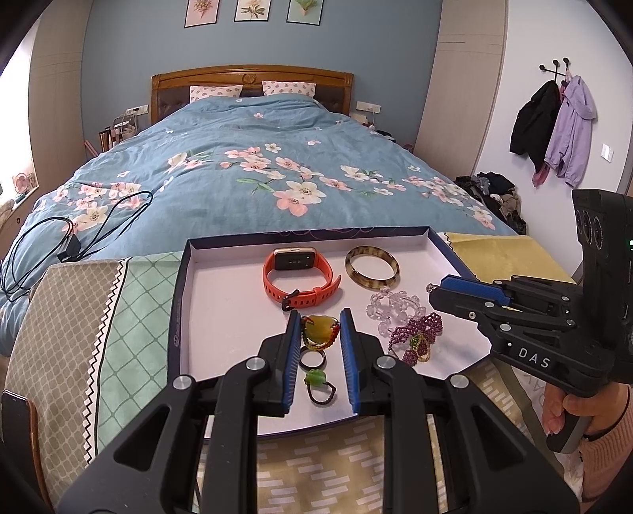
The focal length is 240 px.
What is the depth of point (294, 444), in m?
0.124
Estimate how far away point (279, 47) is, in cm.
149.2
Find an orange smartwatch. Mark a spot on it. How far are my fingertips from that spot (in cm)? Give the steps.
Where the fingertips would meet: pixel (318, 318), depth ≈ 13.1 cm
Orange smartwatch: pixel (284, 259), depth ≈ 23.7 cm
Forward = object depth - fingertip depth = 23.7 - 13.1 = 10.6 cm
Right of the fingertips ≈ -3.3 cm
Down from the fingertips ≈ -3.0 cm
Distance = √(forward² + right² + down²) = √(10.6² + (-3.3)² + (-3.0)²) = 11.5 cm
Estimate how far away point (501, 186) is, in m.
1.280
